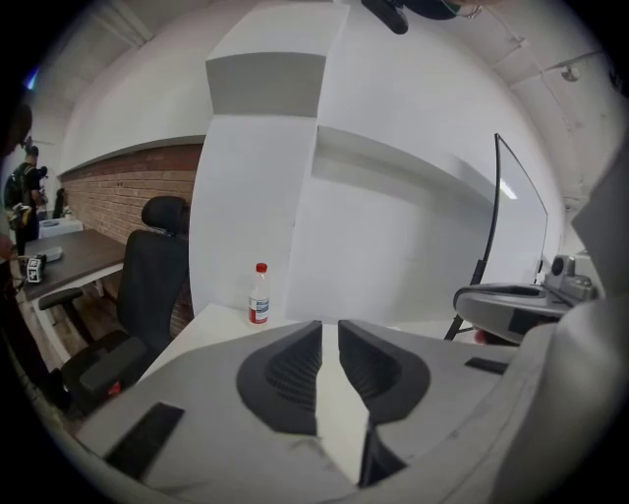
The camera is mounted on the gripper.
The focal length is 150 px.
The bottle at (257, 294) is at a depth of 15.7 in.
The distance between the lens and point (222, 280) is 18.4 in.
In this image, the depth of point (269, 307) is roughly 19.2 in.
Seen from the camera, point (374, 194) lies at a depth of 23.6 in.
The camera is separated from point (285, 168) by 16.0 in.
